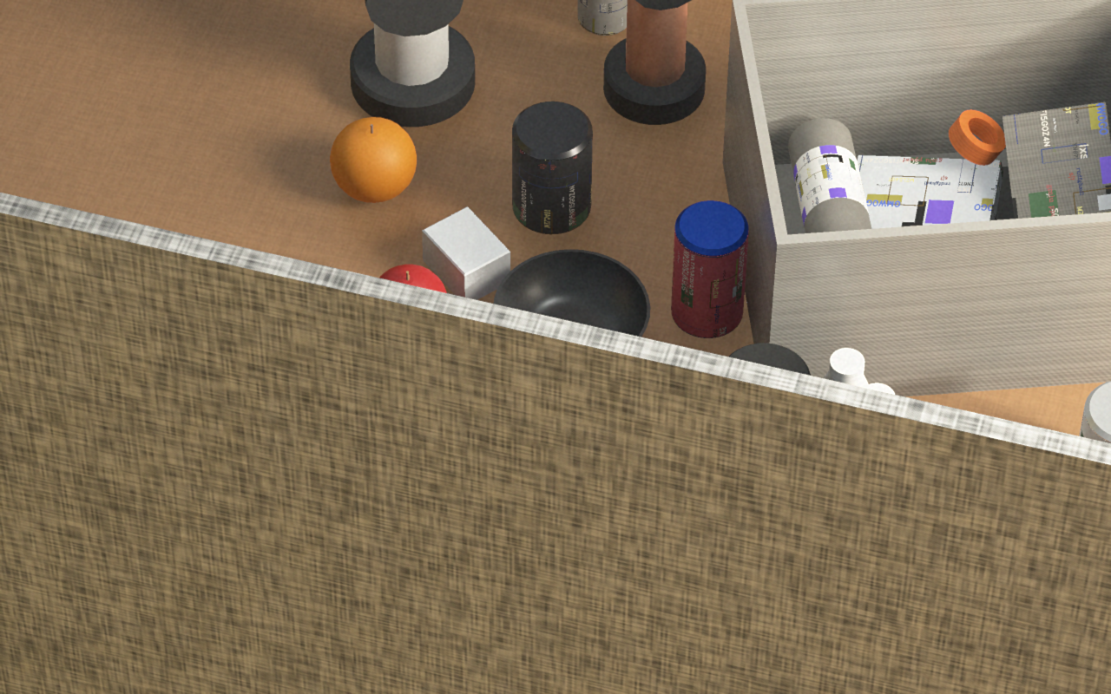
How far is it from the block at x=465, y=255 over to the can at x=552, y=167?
0.11 m
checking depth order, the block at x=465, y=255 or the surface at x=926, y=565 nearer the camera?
The surface at x=926, y=565
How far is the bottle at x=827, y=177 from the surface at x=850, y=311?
0.19 m
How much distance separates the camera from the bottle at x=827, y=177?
3.43 m
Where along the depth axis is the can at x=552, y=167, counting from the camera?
3.43 m
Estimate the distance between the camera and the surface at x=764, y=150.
3.28 m
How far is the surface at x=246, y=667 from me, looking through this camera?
3.36 m
